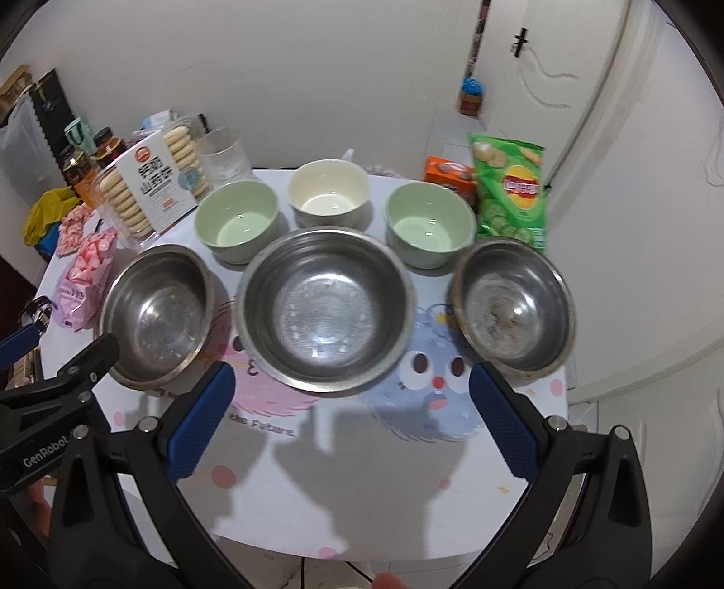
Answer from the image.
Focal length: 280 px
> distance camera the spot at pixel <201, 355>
11.5 inches
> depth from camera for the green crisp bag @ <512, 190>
12.4 inches
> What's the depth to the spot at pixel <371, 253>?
12.5 inches
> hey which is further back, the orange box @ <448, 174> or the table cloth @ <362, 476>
the orange box
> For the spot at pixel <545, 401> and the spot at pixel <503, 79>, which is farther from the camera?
the spot at pixel <503, 79>
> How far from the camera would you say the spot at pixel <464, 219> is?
13.4 inches
